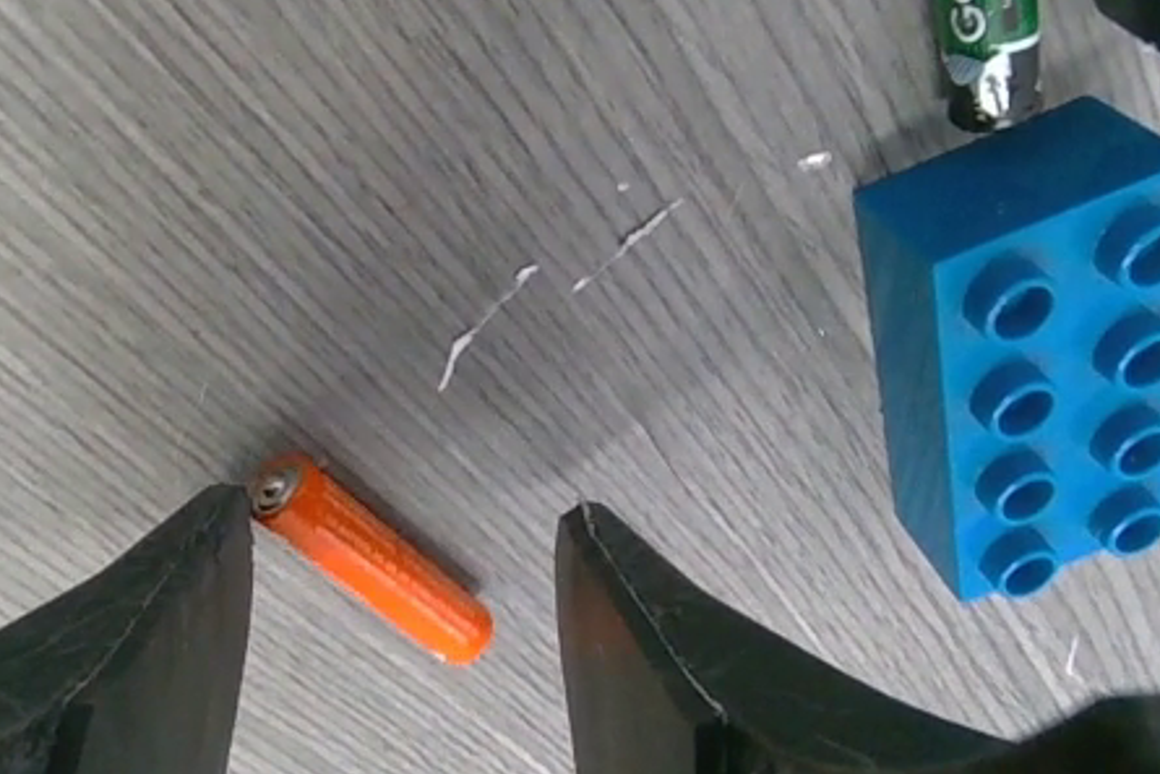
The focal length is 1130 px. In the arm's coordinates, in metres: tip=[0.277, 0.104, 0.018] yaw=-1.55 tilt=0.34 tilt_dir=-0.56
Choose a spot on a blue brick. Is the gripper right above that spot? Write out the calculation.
Blue brick: pixel (1028, 238)
Going straight down, the gripper lands at: (391, 480)
Offset right in the image ≈ 0.070 m
Offset up in the image ≈ 0.042 m
Image right, in the arm's axes = (cos(yaw), sin(yaw)) = (cos(-1.55), sin(-1.55)) = (0.021, -1.000)
Image up, in the arm's axes = (-sin(yaw), cos(yaw)) = (1.000, 0.021)
Move = offset right × image right + offset up × image up = 0.070 × (0.021, -1.000) + 0.042 × (1.000, 0.021) = (0.043, -0.069) m
Target = tip + move = (0.277, 0.104) + (0.043, -0.069) = (0.320, 0.035) m
Distance to move = √(0.043² + (-0.069)²) = 0.081 m
Lined up (within 0.02 m)? 0.081 ≥ 0.02, so no
